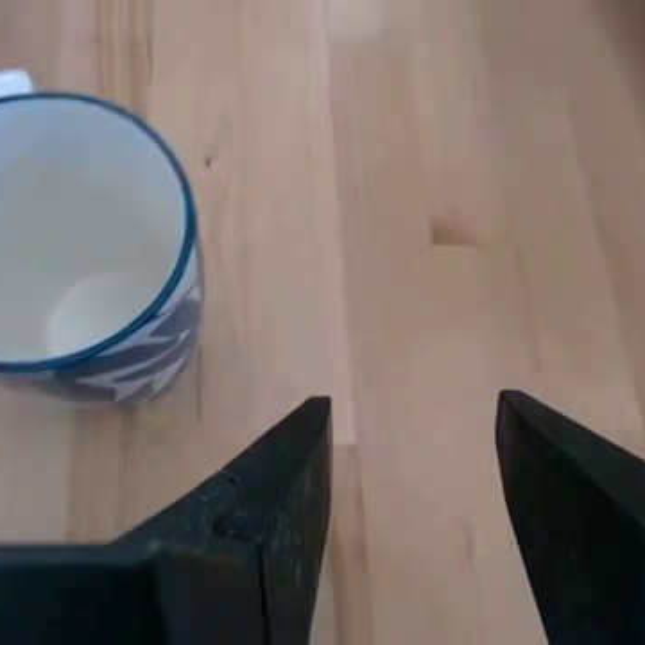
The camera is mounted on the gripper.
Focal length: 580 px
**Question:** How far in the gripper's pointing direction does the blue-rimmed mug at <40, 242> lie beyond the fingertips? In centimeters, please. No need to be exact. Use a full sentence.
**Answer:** Only counting the approach direction, the blue-rimmed mug at <40, 242> is forward of the fingertip plane by 12 centimeters.

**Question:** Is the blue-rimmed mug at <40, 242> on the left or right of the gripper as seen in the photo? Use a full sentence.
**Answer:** Horizontally, the blue-rimmed mug at <40, 242> is offset from the gripper to the left.

